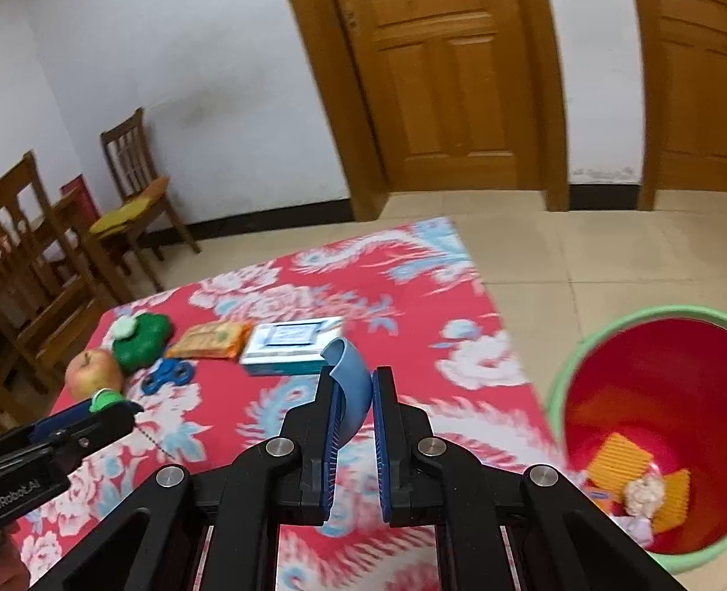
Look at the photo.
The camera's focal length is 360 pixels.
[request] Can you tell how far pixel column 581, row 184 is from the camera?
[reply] Approx. 124.8 centimetres.
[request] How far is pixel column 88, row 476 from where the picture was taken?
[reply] Approx. 25.1 centimetres.
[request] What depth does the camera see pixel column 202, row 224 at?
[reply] Approx. 200.4 centimetres.
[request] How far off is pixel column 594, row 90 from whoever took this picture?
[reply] Approx. 98.1 centimetres.
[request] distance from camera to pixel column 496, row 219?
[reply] Approx. 142.5 centimetres.
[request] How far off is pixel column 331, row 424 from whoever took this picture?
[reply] Approx. 8.4 centimetres.
